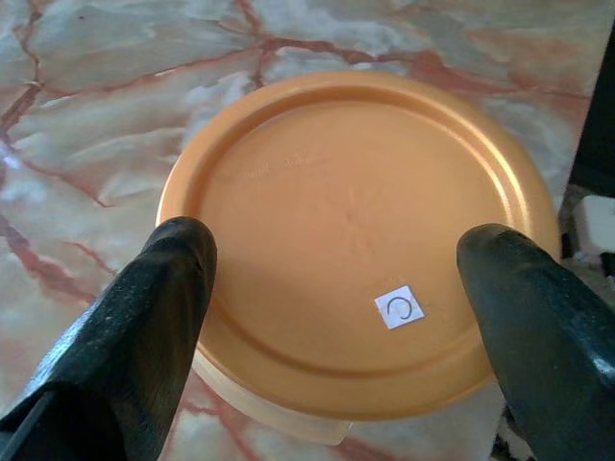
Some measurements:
The distance from the camera to the point at x=468, y=16 is 30.1 cm.
Between the point at x=142, y=107 and the point at x=257, y=146, the more distant from the lens is the point at x=142, y=107.
Of the point at x=278, y=436 and the point at x=273, y=166, the shallower in depth is the point at x=273, y=166.
Relative to the camera, the point at x=552, y=93 sits at a depth of 25.8 cm.
In this image, the depth of the point at x=533, y=279 is roughly 7.2 cm.
